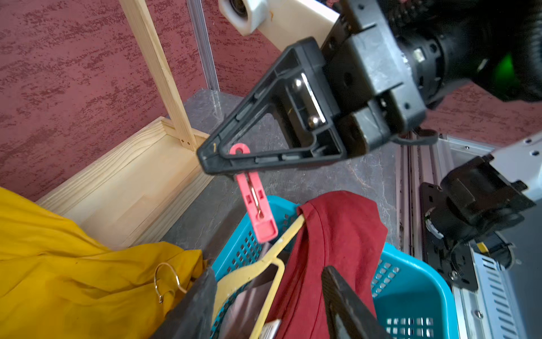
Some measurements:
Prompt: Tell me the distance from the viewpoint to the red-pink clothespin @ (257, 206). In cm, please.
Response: approximately 11.0 centimeters

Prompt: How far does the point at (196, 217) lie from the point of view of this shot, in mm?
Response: approximately 401 millimeters

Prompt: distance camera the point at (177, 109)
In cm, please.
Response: approximately 43.4 centimeters

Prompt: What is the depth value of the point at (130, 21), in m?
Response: approximately 0.330 meters

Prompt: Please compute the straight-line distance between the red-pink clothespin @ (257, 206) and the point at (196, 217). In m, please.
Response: approximately 0.335 meters

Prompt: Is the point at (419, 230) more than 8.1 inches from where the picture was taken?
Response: yep

